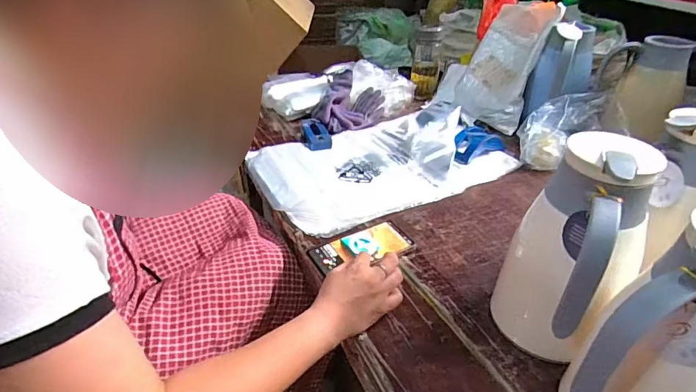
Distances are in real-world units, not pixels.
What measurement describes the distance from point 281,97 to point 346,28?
1.861 meters

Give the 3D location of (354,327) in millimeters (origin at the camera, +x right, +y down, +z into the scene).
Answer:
(8, 158, 523)

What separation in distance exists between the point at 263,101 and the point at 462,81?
518 mm

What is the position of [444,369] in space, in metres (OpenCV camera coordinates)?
(0.112, 0.202, 0.508)

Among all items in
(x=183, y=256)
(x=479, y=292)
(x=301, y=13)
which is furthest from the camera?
(x=301, y=13)

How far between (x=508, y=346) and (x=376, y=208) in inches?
12.34

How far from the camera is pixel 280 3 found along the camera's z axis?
5.501ft

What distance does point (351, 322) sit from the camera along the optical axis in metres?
0.519

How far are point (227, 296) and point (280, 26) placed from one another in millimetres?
1334

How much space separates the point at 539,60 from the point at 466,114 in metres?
0.203

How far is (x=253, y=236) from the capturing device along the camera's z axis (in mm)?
708

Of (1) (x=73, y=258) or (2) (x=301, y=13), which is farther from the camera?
(2) (x=301, y=13)

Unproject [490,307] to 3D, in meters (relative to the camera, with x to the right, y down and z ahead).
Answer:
(0.190, 0.148, 0.583)

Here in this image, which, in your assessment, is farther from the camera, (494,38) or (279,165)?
(494,38)

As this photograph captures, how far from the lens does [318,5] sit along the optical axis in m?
2.353

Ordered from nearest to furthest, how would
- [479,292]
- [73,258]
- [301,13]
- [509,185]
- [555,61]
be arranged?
[73,258], [479,292], [509,185], [555,61], [301,13]

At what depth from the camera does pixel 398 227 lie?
72.5cm

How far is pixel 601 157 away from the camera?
411 mm

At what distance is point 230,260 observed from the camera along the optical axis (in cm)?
66.0

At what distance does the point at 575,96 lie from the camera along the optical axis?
3.070ft

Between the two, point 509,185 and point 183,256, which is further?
point 509,185

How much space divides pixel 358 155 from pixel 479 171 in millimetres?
248

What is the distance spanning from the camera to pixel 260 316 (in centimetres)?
64.8
